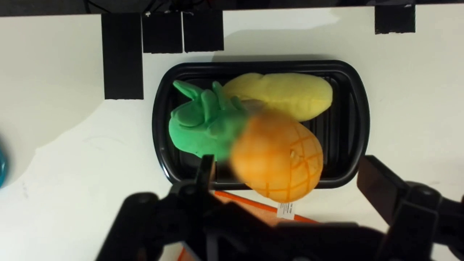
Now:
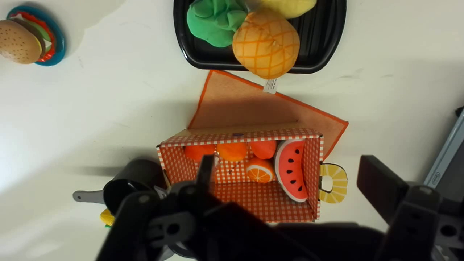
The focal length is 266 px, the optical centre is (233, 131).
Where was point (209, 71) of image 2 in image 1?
hidden
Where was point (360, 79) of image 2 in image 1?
hidden
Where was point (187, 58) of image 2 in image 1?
[168, 177]
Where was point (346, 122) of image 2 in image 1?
hidden
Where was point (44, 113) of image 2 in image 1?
out of view
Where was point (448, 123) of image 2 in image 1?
out of view
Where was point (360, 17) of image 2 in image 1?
[383, 115]
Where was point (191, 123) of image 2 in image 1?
out of view
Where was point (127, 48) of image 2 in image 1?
[91, 168]
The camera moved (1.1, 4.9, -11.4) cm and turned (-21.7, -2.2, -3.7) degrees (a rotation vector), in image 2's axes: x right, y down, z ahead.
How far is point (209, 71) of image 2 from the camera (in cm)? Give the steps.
Same point in image 1: hidden, so can't triangulate
Estimated depth ≈ 47.3 cm
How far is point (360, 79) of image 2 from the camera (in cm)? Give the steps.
Same point in image 1: hidden, so can't triangulate
Estimated depth ≈ 46.4 cm
